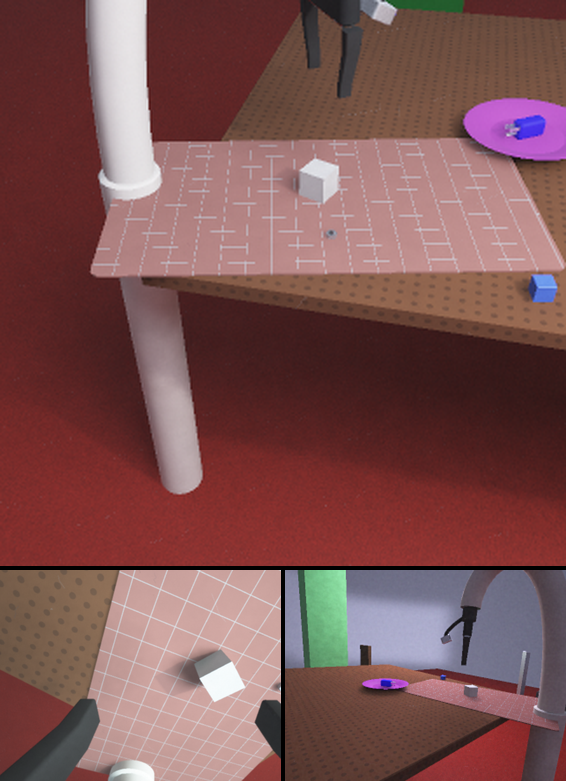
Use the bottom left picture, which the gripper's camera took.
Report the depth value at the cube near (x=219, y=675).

Approx. 18.7 cm.

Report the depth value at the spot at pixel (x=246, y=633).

Approx. 19.8 cm.

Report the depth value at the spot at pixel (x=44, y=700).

Approx. 130.9 cm.

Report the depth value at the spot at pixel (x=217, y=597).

Approx. 18.3 cm.

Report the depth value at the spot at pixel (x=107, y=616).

Approx. 21.5 cm.

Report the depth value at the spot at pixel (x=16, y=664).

Approx. 26.7 cm.

